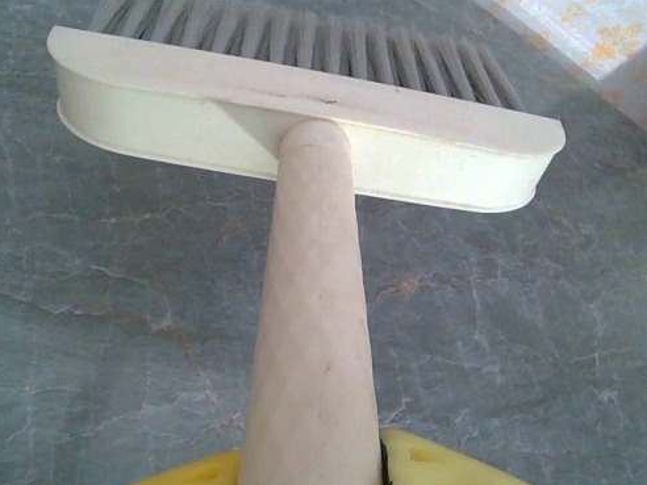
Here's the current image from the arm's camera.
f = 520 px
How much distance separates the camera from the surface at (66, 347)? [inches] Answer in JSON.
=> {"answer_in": 8.0}
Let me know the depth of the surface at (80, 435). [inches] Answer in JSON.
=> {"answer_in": 7.6}
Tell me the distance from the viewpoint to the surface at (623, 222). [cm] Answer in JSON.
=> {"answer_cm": 53.2}
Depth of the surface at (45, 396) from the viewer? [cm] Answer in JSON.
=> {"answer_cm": 19.1}
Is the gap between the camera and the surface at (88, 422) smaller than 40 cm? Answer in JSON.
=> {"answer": true}
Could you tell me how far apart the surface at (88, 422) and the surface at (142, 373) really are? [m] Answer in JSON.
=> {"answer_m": 0.029}
